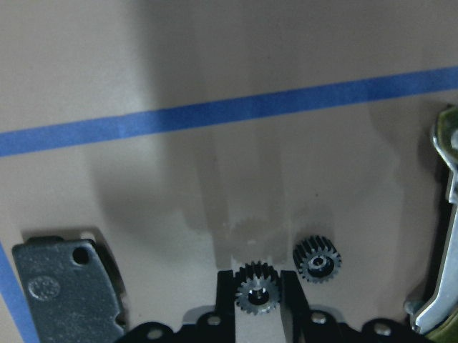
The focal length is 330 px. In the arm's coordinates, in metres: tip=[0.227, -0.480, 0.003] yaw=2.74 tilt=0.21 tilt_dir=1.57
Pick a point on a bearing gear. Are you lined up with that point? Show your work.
Bearing gear: pixel (317, 257)
Going straight down, the gripper lands at: (256, 291)
Offset right in the image ≈ 0.031 m
Offset up in the image ≈ 0.013 m
Image right, in the arm's axes = (cos(yaw), sin(yaw)) = (cos(2.74), sin(2.74)) = (-0.920, 0.391)
Image up, in the arm's axes = (-sin(yaw), cos(yaw)) = (-0.391, -0.920)
Move = offset right · image right + offset up · image up = 0.031 · (-0.920, 0.391) + 0.013 · (-0.391, -0.920) = (-0.034, 0.000) m
Target = tip + move = (0.227, -0.480) + (-0.034, 0.000) = (0.193, -0.480) m
Length of the move = √((-0.034)² + 0.000²) = 0.034 m
Lined up (within 0.02 m)? 0.034 ≥ 0.02, so no
